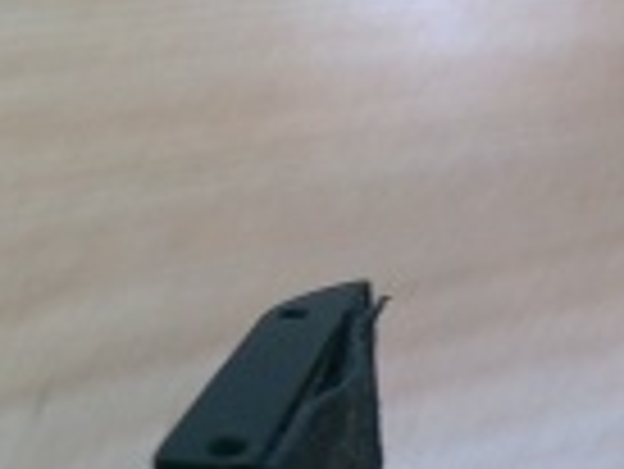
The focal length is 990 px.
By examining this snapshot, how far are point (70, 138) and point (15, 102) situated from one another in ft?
0.04

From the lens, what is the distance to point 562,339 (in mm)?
142

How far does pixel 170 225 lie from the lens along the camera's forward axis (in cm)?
15.7

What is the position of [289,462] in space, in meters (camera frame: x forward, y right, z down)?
(0.073, -0.001, 0.017)

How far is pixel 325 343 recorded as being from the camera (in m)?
0.09

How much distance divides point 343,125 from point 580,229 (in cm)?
4.2

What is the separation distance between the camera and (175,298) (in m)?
0.15

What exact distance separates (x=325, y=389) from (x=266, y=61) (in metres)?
0.10

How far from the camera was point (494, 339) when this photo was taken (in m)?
0.14

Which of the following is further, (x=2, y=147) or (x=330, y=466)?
(x=2, y=147)

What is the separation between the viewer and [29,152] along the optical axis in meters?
0.17

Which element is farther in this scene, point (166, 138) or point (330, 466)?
point (166, 138)

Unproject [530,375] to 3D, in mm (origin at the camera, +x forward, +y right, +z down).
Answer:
(139, 31, 20)

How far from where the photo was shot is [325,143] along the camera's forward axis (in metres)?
0.17

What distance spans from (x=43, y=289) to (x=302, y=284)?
0.118ft

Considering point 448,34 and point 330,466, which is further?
point 448,34

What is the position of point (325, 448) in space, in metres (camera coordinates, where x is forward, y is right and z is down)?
(0.082, 0.001, 0.018)

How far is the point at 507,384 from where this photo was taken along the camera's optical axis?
0.454 feet

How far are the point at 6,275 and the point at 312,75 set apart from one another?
58mm

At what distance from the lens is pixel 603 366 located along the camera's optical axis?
139 millimetres
